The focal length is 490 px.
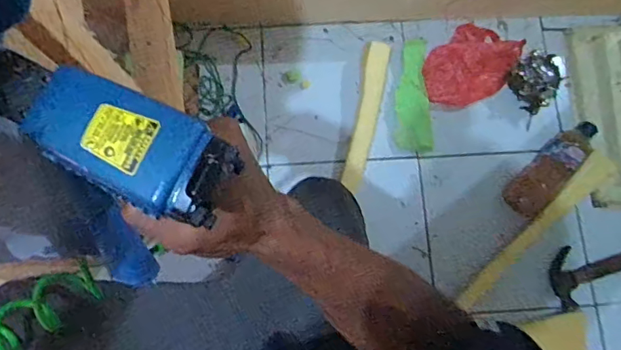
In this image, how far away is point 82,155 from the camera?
0.214 m

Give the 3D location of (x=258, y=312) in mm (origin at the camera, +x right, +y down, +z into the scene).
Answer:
(-69, 179, 648)

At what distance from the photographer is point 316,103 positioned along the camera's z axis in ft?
3.162

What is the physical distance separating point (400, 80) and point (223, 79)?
352 mm

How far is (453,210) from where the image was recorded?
929mm

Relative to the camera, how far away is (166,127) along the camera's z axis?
21.7cm

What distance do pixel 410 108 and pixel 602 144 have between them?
1.125ft

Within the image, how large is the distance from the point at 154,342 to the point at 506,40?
0.838 m

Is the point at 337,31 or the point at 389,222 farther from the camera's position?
the point at 337,31

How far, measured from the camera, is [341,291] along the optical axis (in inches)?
15.20

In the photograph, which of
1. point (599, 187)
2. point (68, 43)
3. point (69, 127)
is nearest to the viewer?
point (69, 127)

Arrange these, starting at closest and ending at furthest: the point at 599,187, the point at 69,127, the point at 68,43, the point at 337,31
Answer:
the point at 69,127 → the point at 68,43 → the point at 599,187 → the point at 337,31

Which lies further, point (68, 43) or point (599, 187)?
point (599, 187)

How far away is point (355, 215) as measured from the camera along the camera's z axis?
0.833 meters

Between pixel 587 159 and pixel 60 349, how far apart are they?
862 mm

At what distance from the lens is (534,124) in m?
0.934

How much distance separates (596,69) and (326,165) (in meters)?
0.541

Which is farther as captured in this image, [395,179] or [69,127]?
[395,179]

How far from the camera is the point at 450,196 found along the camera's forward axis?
932mm

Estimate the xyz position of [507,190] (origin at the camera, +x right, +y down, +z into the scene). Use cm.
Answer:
(37.2, 2.8, 93.2)

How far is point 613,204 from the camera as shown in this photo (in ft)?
2.944

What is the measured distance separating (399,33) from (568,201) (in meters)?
0.457

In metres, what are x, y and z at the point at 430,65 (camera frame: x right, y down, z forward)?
(0.235, -0.216, 0.960)
